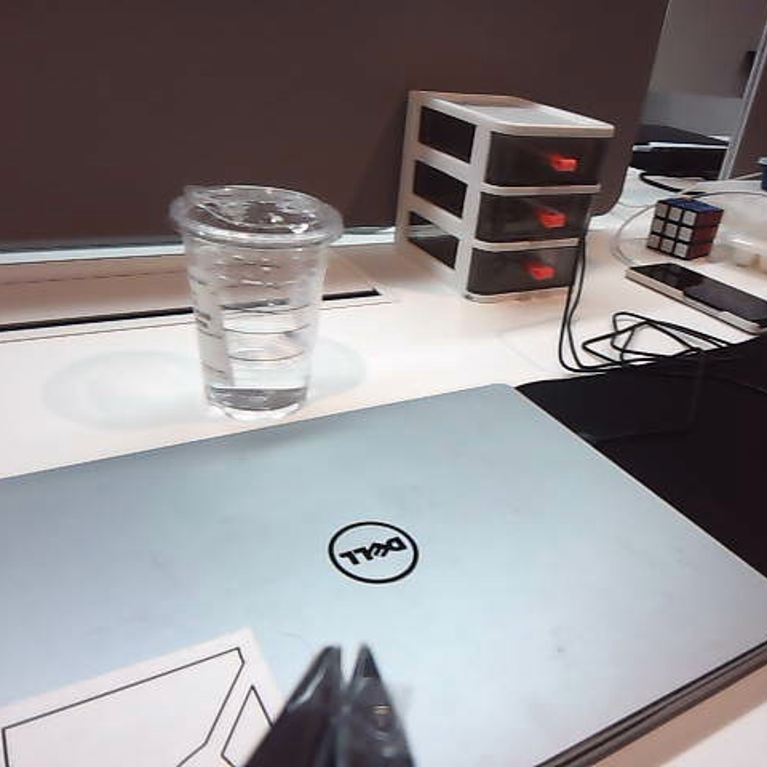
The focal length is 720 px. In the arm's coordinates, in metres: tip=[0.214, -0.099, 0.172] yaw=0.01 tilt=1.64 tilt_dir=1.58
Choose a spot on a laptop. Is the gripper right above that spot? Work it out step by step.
Laptop: at (373, 558)
Spot straight below the gripper: below the image
Offset right in the image ≈ -0.001 m
Offset up in the image ≈ 0.185 m
Image right, in the arm's axes = (cos(yaw), sin(yaw)) = (cos(0.01), sin(0.01)) = (1.000, 0.010)
Image up, in the arm's axes = (-sin(yaw), cos(yaw)) = (-0.010, 1.000)
Move = offset right * image right + offset up * image up = -0.001 * (1.000, 0.010) + 0.185 * (-0.010, 1.000) = (-0.003, 0.185) m
Goal = tip + move = (0.214, -0.099) + (-0.003, 0.185) = (0.211, 0.086) m
Length of the move = sqrt((-0.003)^2 + 0.185^2) = 0.185 m
Lined up (within 0.02 m)? 0.185 >= 0.02, so no
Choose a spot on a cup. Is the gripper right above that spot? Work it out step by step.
Cup: at (258, 302)
Spot straight below the gripper: below the image
Offset right in the image ≈ -0.077 m
Offset up in the image ≈ 0.311 m
Image right, in the arm's axes = (cos(yaw), sin(yaw)) = (cos(0.01), sin(0.01)) = (1.000, 0.010)
Image up, in the arm's axes = (-sin(yaw), cos(yaw)) = (-0.010, 1.000)
Move = offset right * image right + offset up * image up = -0.077 * (1.000, 0.010) + 0.311 * (-0.010, 1.000) = (-0.080, 0.310) m
Goal = tip + move = (0.214, -0.099) + (-0.080, 0.310) = (0.134, 0.211) m
Length of the move = sqrt((-0.080)^2 + 0.310^2) = 0.320 m
Lined up (within 0.02 m)? 0.320 >= 0.02, so no
